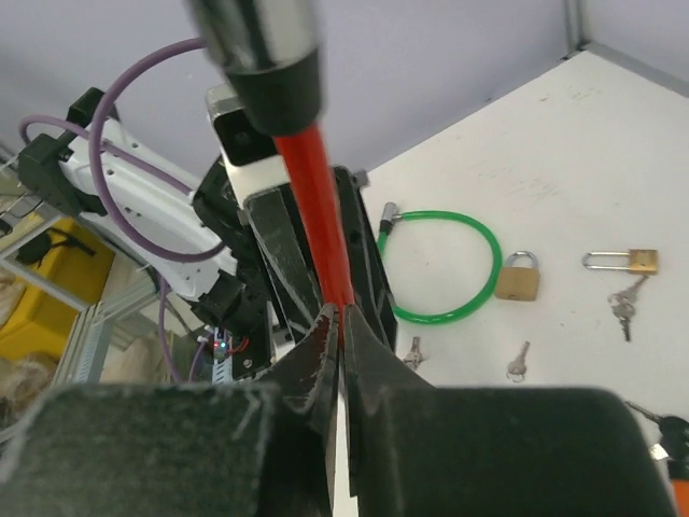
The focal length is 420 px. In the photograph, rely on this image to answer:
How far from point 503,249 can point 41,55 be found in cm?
76.6

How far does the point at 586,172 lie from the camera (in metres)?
0.588

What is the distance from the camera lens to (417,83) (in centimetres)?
81.6

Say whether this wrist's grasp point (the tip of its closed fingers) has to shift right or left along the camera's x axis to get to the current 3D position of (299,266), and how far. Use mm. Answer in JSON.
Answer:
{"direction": "left", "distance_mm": 22}

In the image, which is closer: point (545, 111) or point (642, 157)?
point (642, 157)

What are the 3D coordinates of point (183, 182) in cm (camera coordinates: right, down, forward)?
(-14.9, -7.2, 38.4)

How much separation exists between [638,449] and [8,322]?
297.4cm

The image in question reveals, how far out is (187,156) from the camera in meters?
0.817

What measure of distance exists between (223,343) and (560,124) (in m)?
0.670

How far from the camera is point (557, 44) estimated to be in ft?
2.673

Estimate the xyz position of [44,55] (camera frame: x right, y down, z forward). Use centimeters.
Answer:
(-47.6, -32.5, 65.6)

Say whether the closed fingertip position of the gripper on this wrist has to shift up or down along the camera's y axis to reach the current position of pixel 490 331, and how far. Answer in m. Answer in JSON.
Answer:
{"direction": "down", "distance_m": 0.068}

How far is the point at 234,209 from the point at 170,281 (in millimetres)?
325

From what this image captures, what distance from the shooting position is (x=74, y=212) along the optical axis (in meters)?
0.417

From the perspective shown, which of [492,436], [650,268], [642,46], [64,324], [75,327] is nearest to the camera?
[492,436]

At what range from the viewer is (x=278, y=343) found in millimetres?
677

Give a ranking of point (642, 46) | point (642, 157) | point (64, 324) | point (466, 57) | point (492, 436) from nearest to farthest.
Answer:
1. point (492, 436)
2. point (642, 157)
3. point (642, 46)
4. point (466, 57)
5. point (64, 324)

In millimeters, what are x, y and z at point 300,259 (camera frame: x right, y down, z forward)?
(-23, -1, 217)

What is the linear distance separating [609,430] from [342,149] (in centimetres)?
88.5

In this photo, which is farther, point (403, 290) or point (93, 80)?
point (93, 80)

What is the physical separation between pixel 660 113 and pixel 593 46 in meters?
0.244

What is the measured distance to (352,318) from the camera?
12.4cm

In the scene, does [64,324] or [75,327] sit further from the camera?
[64,324]

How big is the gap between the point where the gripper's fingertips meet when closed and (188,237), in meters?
0.277

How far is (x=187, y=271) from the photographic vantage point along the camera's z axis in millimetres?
564

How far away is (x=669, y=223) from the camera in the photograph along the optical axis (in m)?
0.487

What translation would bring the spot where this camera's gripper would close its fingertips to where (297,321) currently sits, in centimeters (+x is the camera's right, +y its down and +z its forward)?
(-2.5, 1.5, 8.1)
